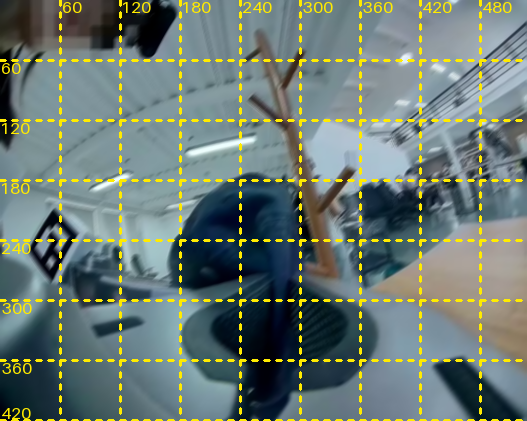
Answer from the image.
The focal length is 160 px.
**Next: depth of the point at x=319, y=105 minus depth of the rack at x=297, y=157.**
The offset in depth of the point at x=319, y=105 relative to the rack at x=297, y=157 is 5.8ft.

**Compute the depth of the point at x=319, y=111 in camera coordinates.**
The photo places the point at x=319, y=111 at a depth of 7.1ft.

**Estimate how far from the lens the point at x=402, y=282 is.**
The camera sees the point at x=402, y=282 at a depth of 1.5ft.

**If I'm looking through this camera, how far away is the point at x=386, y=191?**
The distance from the camera to the point at x=386, y=191 is 9.4ft.

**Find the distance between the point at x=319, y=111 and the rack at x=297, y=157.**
The 3D distance between the point at x=319, y=111 and the rack at x=297, y=157 comes to 8.5ft.

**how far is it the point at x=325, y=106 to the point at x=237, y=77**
The estimated distance from the point at x=237, y=77 to the point at x=325, y=106 is 4.5ft.

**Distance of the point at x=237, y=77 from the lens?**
The camera is separated from the point at x=237, y=77 by 5.1ft.

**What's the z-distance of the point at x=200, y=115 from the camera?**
In camera coordinates, the point at x=200, y=115 has a depth of 6.8ft.

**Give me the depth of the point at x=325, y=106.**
The distance from the camera to the point at x=325, y=106 is 6.5ft.

